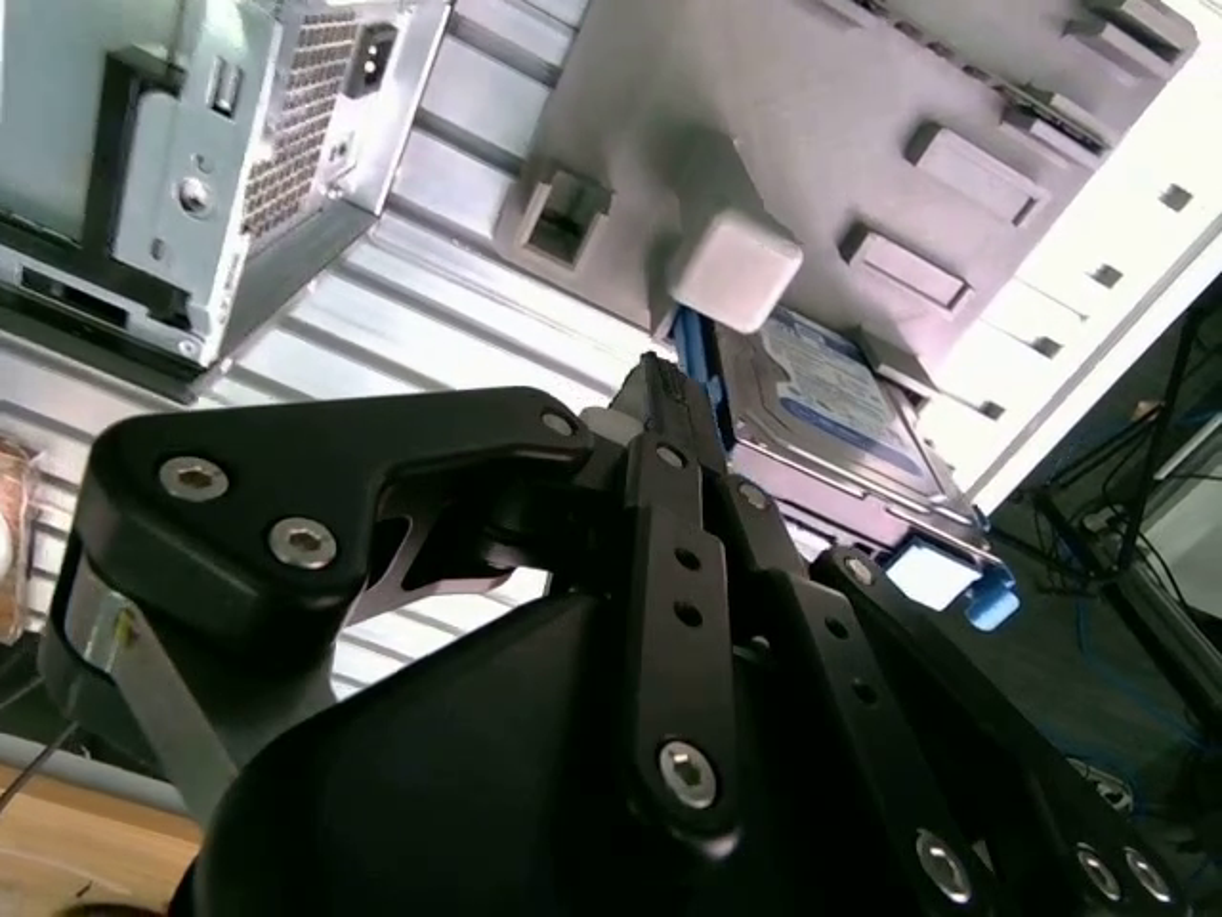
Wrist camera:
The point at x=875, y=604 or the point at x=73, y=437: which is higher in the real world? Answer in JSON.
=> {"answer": "point at x=875, y=604"}
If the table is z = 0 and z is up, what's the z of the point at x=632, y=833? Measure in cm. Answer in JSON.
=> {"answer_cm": 30.8}
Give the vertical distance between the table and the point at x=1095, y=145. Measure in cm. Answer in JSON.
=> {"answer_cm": 3.3}
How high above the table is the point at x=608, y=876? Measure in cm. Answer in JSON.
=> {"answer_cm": 31.1}
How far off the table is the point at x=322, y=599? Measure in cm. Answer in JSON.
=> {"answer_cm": 29.1}
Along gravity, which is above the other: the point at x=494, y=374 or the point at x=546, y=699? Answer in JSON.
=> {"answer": "point at x=546, y=699"}
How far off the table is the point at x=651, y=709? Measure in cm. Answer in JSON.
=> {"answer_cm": 29.7}
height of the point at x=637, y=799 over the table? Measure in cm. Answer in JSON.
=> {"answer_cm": 30.7}
